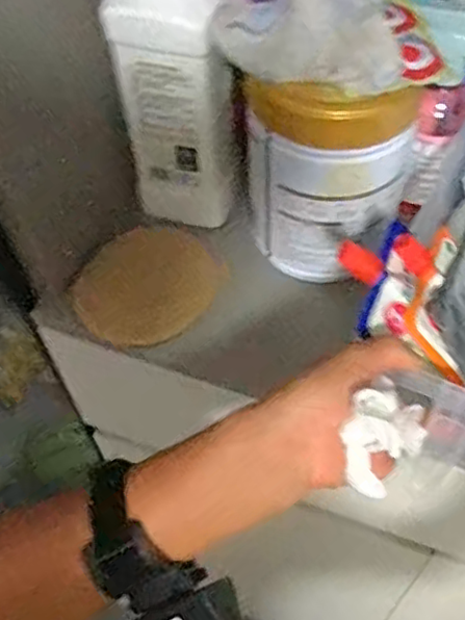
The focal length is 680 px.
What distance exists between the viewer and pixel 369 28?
44.9cm

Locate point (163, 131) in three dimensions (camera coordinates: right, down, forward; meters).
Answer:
(-0.053, -0.142, 0.561)

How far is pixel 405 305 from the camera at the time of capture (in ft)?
1.42

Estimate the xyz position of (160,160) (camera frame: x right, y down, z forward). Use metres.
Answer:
(-0.058, -0.124, 0.585)

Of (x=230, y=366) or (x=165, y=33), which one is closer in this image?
(x=165, y=33)

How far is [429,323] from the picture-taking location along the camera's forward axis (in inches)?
17.19

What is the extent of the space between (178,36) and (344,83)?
0.13 metres

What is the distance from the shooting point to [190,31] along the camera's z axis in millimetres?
488

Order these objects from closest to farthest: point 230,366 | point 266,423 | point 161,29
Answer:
1. point 266,423
2. point 161,29
3. point 230,366

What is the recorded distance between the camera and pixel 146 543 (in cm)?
36.0

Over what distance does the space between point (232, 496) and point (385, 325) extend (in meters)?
0.15

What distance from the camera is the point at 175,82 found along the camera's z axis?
521mm

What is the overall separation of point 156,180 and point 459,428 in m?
0.34

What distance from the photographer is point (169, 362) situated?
0.57m

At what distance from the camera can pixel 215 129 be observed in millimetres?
558

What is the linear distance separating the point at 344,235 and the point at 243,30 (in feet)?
0.56

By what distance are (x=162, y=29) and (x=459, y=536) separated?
0.50 metres

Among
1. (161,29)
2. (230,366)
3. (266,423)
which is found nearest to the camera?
(266,423)

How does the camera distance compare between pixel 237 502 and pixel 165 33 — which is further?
pixel 165 33

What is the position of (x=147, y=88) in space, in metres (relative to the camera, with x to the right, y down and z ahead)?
(-0.063, -0.166, 0.531)

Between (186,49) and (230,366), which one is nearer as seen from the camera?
(186,49)

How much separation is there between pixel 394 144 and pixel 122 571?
1.126 ft

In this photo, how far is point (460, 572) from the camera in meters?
1.14
